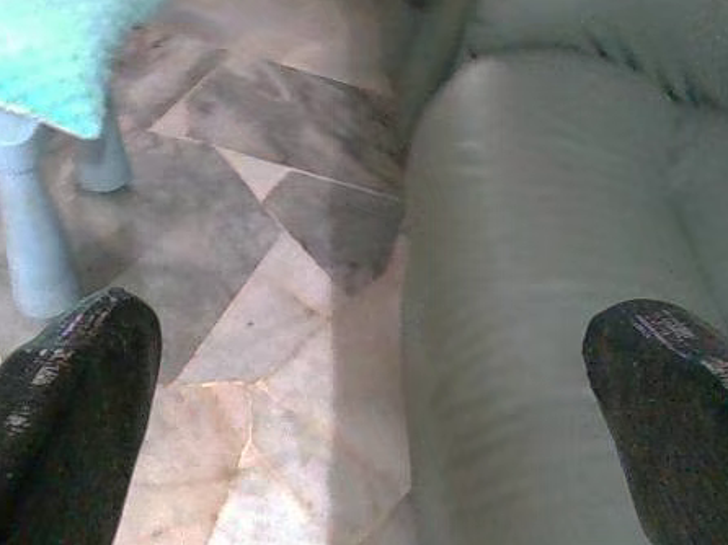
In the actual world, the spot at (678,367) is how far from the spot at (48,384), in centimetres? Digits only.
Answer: 7.1
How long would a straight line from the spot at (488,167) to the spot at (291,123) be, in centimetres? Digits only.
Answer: 70.5
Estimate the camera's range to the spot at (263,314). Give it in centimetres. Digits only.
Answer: 91.2
